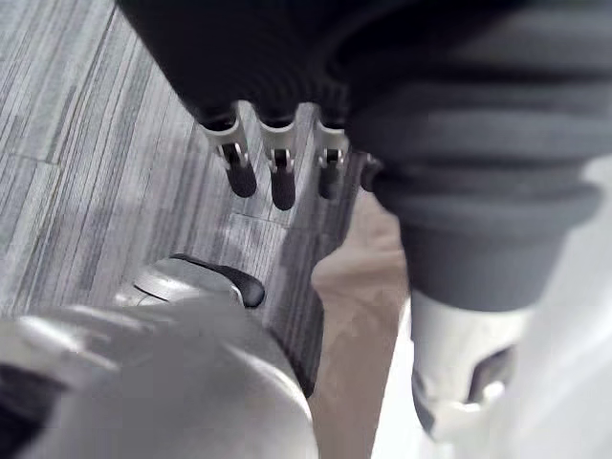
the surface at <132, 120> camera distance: 56.8 cm
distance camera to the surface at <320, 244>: 61.6 cm
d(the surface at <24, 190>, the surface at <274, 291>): 48.8 cm
